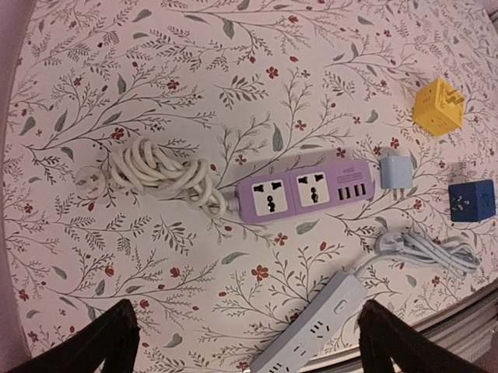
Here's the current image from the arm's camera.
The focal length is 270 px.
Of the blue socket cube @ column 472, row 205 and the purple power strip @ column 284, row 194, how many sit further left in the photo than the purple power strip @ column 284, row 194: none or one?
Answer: none
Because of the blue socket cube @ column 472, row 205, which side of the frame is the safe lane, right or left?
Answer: left
